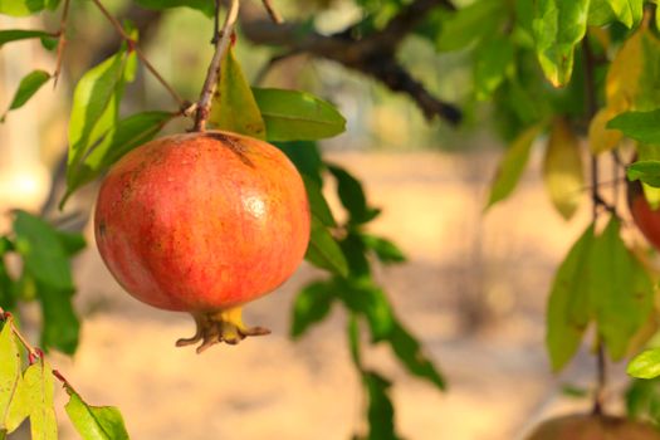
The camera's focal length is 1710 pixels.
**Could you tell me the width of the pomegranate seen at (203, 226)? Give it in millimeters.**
76

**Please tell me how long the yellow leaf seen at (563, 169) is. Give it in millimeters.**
50

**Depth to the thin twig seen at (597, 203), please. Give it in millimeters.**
770

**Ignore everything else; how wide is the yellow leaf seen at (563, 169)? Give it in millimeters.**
18

